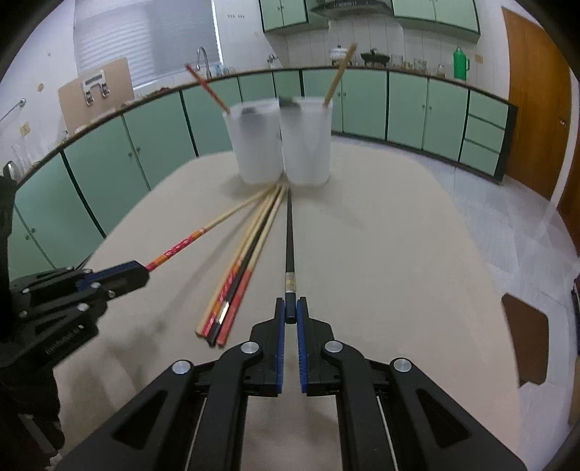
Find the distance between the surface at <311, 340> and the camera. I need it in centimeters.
8.5
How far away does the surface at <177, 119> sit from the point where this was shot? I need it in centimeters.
117.4
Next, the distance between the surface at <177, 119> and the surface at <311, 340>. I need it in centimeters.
160.2
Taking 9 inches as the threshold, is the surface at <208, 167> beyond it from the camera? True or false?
true
